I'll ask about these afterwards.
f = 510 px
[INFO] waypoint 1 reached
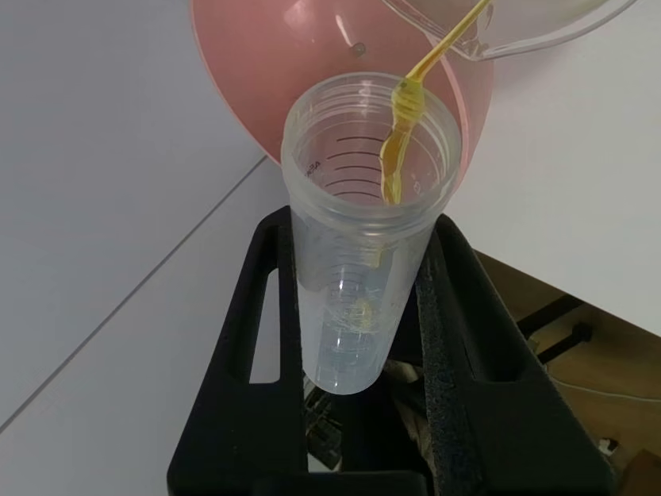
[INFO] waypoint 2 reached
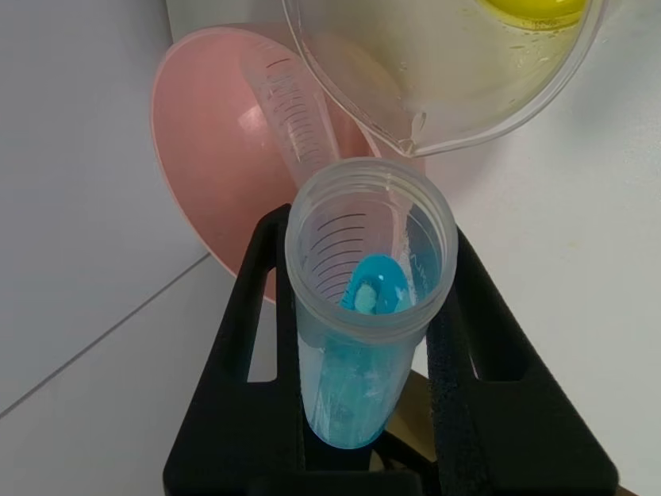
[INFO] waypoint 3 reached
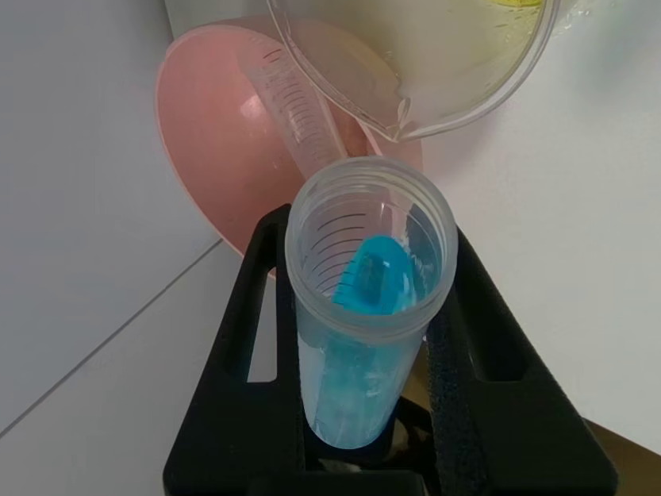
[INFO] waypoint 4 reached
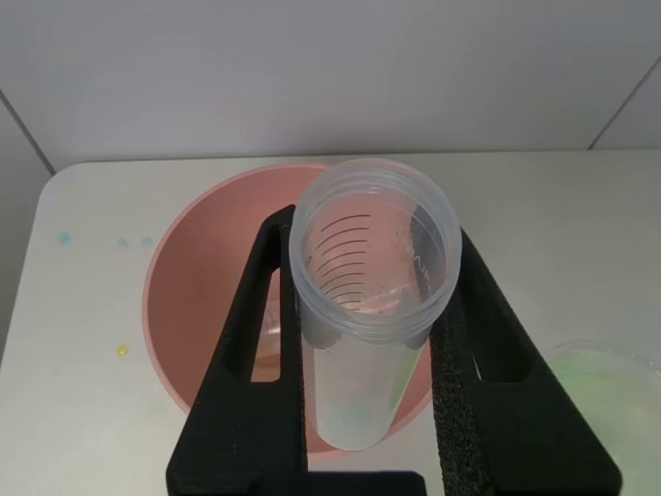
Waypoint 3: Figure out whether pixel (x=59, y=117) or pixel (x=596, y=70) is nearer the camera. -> Pixel (x=596, y=70)
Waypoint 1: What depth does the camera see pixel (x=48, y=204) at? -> 0.290 m
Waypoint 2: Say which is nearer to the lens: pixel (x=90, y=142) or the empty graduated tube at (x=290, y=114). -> The empty graduated tube at (x=290, y=114)
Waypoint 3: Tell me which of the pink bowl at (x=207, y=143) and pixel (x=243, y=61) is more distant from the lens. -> The pink bowl at (x=207, y=143)
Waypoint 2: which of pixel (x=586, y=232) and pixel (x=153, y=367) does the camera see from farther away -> Pixel (x=153, y=367)
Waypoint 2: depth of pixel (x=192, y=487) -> 0.065 m
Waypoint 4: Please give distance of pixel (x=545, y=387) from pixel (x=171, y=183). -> 0.315 m
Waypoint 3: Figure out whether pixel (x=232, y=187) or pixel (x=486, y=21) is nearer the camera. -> Pixel (x=486, y=21)
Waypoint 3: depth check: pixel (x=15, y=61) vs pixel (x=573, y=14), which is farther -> Pixel (x=15, y=61)
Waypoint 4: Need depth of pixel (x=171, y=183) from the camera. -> 0.351 m
